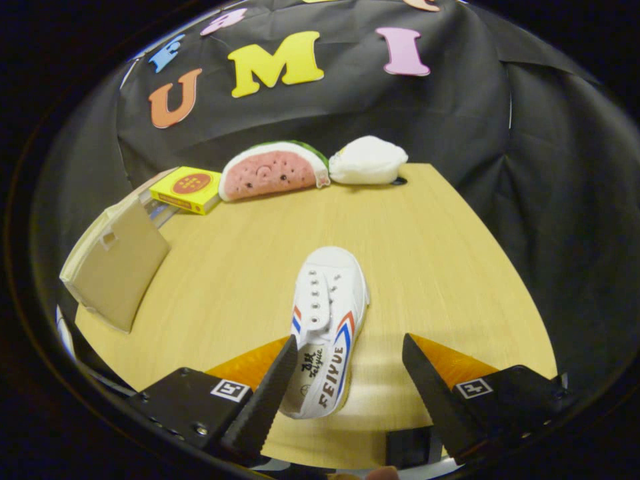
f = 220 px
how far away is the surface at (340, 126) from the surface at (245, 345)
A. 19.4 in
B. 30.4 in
B
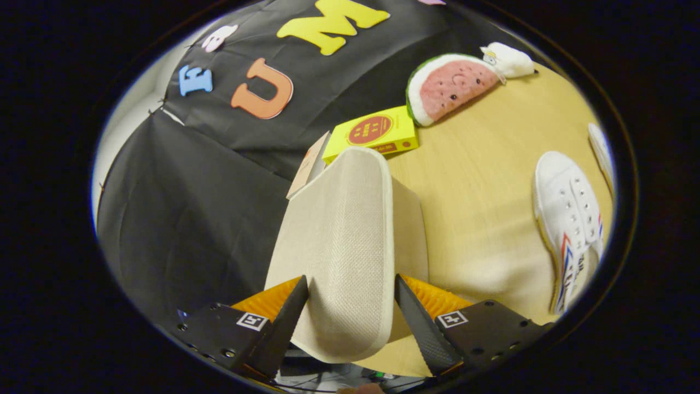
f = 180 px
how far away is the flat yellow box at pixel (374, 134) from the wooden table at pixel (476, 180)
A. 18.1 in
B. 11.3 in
B
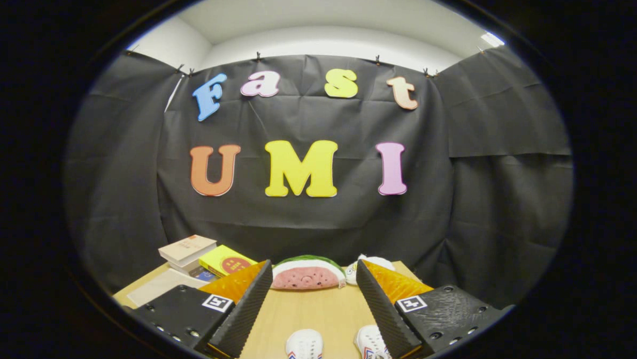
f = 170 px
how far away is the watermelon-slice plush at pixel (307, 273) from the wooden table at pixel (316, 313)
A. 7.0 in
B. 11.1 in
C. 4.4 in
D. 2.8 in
A
